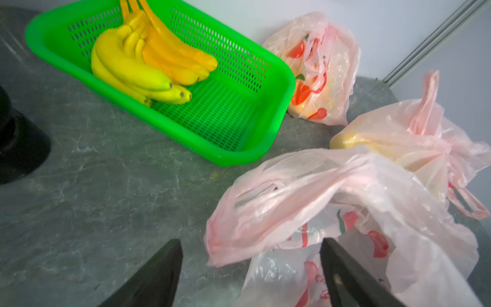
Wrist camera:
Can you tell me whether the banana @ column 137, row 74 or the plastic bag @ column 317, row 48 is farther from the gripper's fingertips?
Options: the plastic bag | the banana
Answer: the plastic bag
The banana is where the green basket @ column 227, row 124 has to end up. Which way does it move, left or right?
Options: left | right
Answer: left
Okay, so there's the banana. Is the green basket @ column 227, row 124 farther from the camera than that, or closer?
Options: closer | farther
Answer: farther
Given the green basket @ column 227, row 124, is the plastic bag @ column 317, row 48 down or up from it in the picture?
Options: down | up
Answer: up
